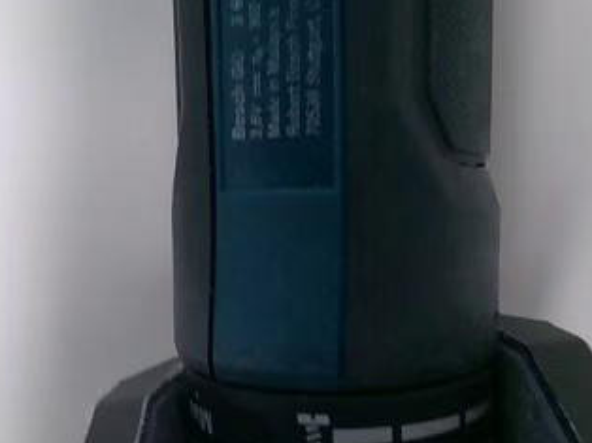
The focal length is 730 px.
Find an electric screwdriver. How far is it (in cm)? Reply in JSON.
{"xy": [338, 213], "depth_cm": 7.2}
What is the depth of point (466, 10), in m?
0.073
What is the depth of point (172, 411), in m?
0.082
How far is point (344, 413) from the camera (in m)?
0.074
